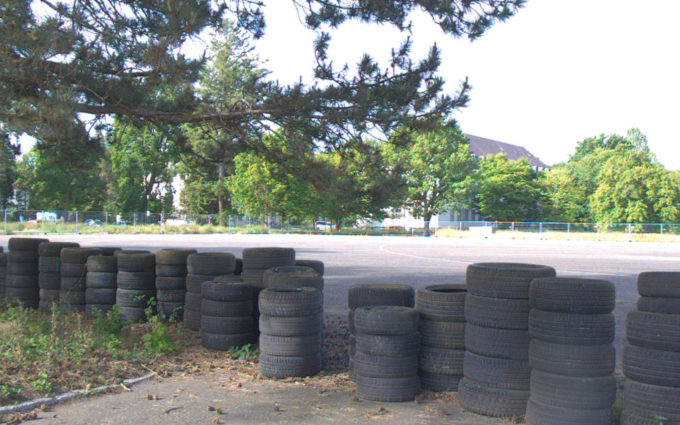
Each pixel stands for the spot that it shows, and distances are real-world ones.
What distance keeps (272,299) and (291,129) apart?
104 inches

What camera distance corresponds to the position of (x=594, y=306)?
19.2 feet

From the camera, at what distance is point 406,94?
11.1 meters

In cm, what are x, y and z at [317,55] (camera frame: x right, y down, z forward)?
(-29, -196, 1065)

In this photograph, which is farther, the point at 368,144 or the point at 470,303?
the point at 368,144

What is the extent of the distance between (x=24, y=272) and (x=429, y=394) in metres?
8.14

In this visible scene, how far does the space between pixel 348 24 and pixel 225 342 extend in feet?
17.8

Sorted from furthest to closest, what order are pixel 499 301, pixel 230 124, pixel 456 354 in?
pixel 230 124, pixel 456 354, pixel 499 301

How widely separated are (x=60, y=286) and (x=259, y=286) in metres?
4.46

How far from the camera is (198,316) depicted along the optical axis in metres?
10.8

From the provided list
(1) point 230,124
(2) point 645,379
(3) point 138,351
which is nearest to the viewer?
(2) point 645,379

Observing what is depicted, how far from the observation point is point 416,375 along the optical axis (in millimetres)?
6971

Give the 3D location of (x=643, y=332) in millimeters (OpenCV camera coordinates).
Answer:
(2150, 810, 5733)

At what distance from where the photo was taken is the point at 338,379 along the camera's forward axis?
7.80 m

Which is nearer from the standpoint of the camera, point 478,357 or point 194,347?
point 478,357

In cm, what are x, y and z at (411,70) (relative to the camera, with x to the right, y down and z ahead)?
(101, -191, 1143)

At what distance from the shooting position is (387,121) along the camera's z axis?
31.3 feet

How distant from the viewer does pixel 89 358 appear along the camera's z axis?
26.0 ft

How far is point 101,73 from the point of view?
11915 mm

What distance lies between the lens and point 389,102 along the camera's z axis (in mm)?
11596

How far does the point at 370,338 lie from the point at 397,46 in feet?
16.2

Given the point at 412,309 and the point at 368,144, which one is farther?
the point at 368,144

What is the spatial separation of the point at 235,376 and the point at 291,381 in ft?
1.95
